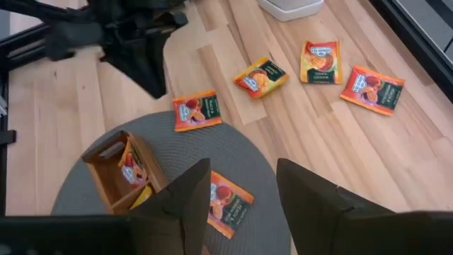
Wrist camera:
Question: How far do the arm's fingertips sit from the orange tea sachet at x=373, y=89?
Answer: Around 13.2 in

